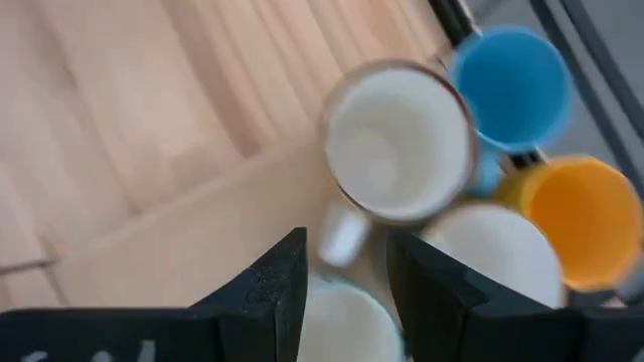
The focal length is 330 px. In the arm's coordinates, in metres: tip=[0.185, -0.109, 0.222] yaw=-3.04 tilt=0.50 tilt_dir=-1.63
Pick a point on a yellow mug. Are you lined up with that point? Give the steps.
Yellow mug: at (571, 192)
Spot straight below the gripper: (324, 234)
Offset right in the image ≈ 0.185 m
Offset up in the image ≈ 0.030 m
Image right, in the arm's axes = (cos(yaw), sin(yaw)) = (cos(-3.04), sin(-3.04)) = (-0.995, -0.101)
Image up, in the arm's axes = (-sin(yaw), cos(yaw)) = (0.101, -0.995)
Move = offset right * image right + offset up * image up = 0.185 * (-0.995, -0.101) + 0.030 * (0.101, -0.995) = (-0.181, -0.049) m
New position = tip + move = (0.185, -0.109) + (-0.181, -0.049) = (0.004, -0.158) m
Length of the move = sqrt((-0.181)^2 + (-0.049)^2) = 0.188 m
Lined up (within 0.02 m)? 0.188 >= 0.02, so no
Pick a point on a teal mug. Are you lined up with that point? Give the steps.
Teal mug: at (510, 75)
Spot straight below the gripper: (324, 234)
Offset right in the image ≈ 0.150 m
Offset up in the image ≈ 0.123 m
Image right, in the arm's axes = (cos(yaw), sin(yaw)) = (cos(-3.04), sin(-3.04)) = (-0.995, -0.101)
Image up, in the arm's axes = (-sin(yaw), cos(yaw)) = (0.101, -0.995)
Move = offset right * image right + offset up * image up = 0.150 * (-0.995, -0.101) + 0.123 * (0.101, -0.995) = (-0.137, -0.138) m
New position = tip + move = (0.185, -0.109) + (-0.137, -0.138) = (0.048, -0.247) m
Length of the move = sqrt((-0.137)^2 + (-0.138)^2) = 0.194 m
Lined up (within 0.02 m)? 0.194 >= 0.02, so no
